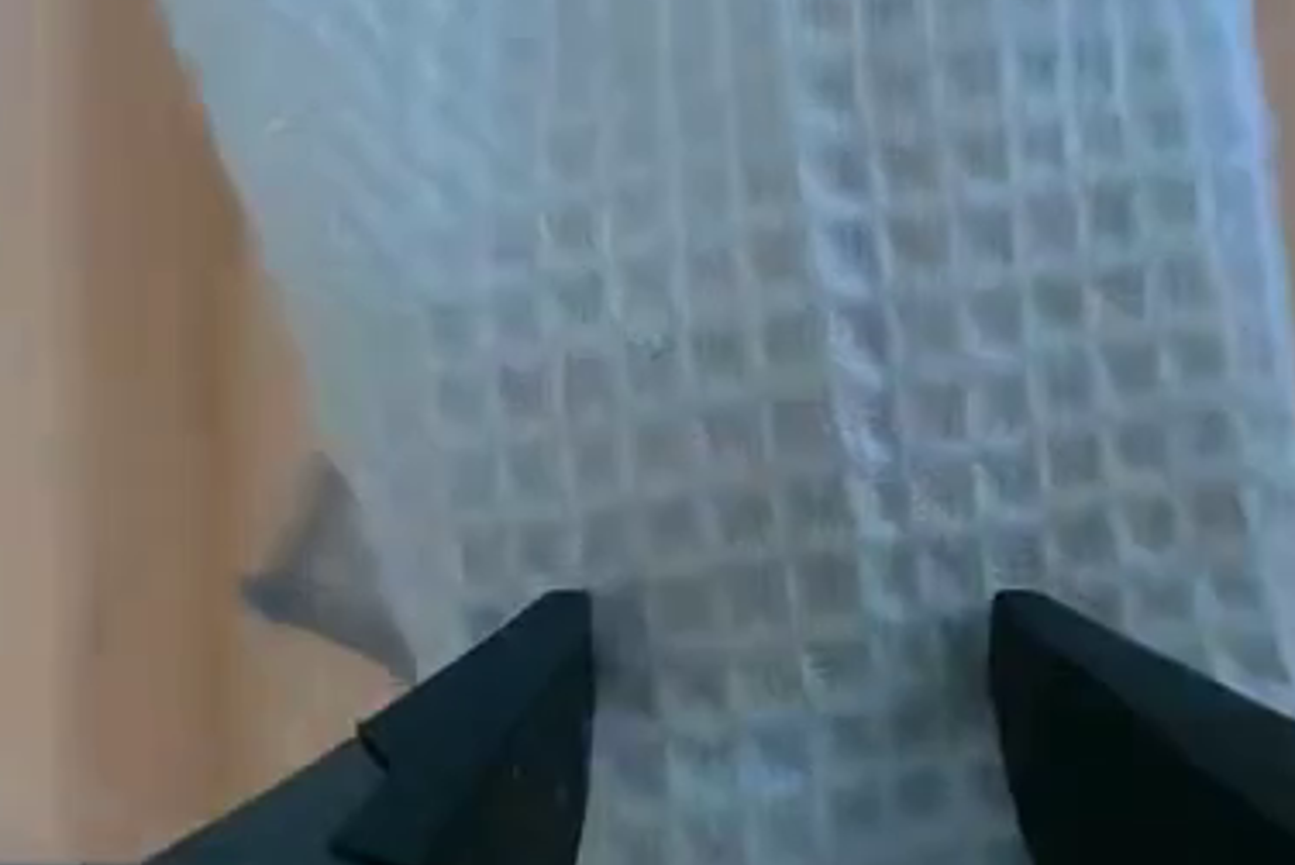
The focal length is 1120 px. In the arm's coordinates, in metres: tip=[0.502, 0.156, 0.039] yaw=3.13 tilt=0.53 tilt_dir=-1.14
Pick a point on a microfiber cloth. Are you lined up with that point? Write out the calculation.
Microfiber cloth: at (793, 346)
Where the gripper would land: (803, 651)
Error right in the image ≈ 0.001 m
Error up in the image ≈ 0.030 m
Image right, in the arm's axes = (cos(yaw), sin(yaw)) = (cos(3.13), sin(3.13)) = (-1.000, 0.012)
Image up, in the arm's axes = (-sin(yaw), cos(yaw)) = (-0.012, -1.000)
Move = error right × image right + error up × image up = 0.001 × (-1.000, 0.012) + 0.030 × (-0.012, -1.000) = (-0.001, -0.030) m
Target = tip + move = (0.502, 0.156) + (-0.001, -0.030) = (0.501, 0.126) m
Distance to move = √((-0.001)² + (-0.030)²) = 0.030 m
Lined up (within 0.02 m)? 0.030 ≥ 0.02, so no
